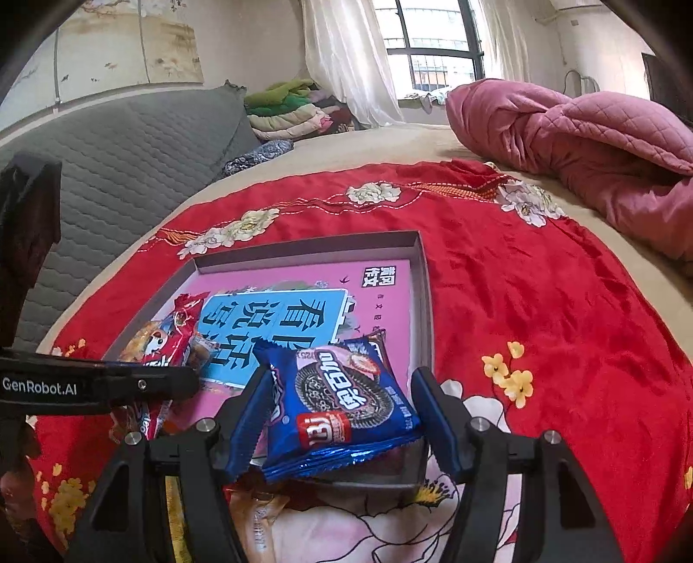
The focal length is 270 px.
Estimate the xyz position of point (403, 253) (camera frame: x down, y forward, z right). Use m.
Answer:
(-0.049, 0.260, 0.060)

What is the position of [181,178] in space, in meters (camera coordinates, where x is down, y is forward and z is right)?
(-0.504, 0.847, -0.659)

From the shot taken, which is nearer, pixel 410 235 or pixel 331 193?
pixel 410 235

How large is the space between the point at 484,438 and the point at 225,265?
1.098 feet

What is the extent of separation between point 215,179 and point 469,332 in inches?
50.13

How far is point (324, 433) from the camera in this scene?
8.8 cm

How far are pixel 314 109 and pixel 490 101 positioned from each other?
4.847 ft

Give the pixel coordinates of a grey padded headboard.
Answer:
(121,143)

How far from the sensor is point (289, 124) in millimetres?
1477

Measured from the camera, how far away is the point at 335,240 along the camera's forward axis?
0.27 metres

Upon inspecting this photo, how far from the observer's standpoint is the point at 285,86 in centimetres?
136.1

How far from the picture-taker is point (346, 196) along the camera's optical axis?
0.42 metres

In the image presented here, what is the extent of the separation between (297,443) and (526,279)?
0.23 m

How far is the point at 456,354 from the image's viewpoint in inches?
6.60

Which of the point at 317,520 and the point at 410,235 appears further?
the point at 410,235

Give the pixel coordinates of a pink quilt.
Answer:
(597,143)

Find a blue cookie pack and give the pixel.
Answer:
(341, 398)

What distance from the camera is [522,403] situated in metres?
0.13

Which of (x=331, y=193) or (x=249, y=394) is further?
(x=331, y=193)

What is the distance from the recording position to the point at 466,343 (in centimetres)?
17.3
